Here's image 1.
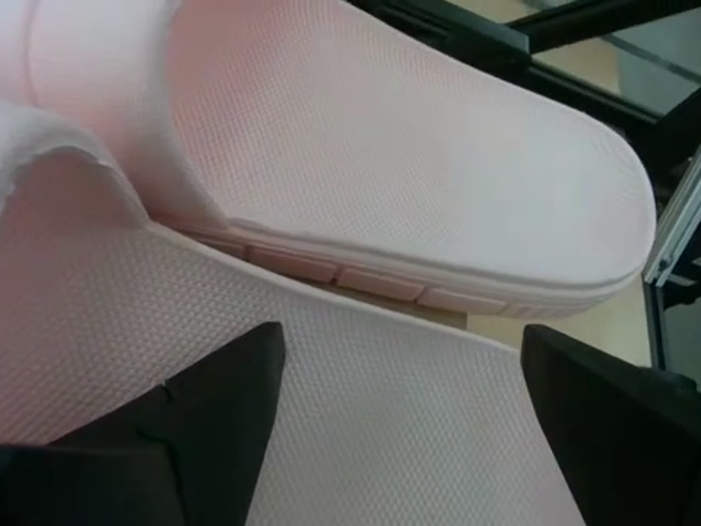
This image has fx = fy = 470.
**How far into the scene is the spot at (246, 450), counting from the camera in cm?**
Maybe 8.5 cm.

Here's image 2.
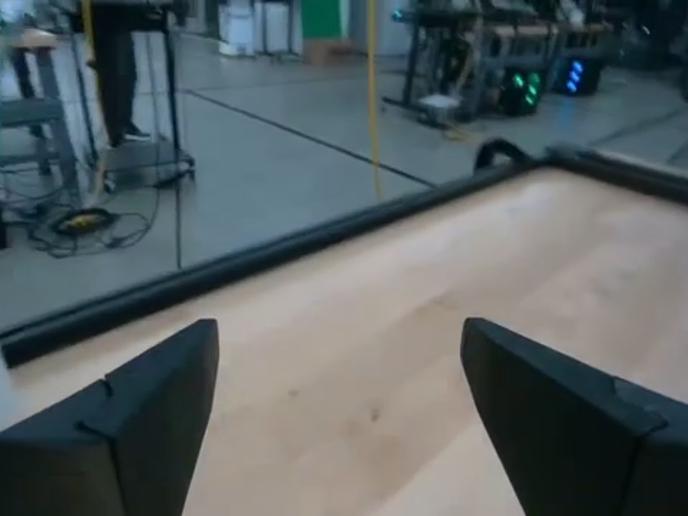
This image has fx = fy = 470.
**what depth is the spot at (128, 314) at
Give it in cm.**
Somewhere near 33.0 cm.

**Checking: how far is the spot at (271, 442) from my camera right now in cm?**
The camera is 25.8 cm from the spot at (271, 442).

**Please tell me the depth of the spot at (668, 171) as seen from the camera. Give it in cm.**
Estimated at 73.3 cm.

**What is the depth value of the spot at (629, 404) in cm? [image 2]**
Close to 7.0 cm.

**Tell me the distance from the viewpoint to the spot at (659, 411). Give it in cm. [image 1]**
The spot at (659, 411) sits about 6.5 cm away.

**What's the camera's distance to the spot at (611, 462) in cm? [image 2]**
Close to 6.7 cm.

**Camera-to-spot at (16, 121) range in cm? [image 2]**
198.8 cm, roughly.

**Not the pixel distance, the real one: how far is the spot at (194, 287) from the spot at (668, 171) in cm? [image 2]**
Around 72.3 cm.

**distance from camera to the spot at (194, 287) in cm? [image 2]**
Somewhere near 36.7 cm.

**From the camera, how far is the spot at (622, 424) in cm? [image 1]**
Estimated at 7.2 cm.

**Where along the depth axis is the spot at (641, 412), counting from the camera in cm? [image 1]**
About 6.8 cm.

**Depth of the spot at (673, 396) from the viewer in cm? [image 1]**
About 7.0 cm.

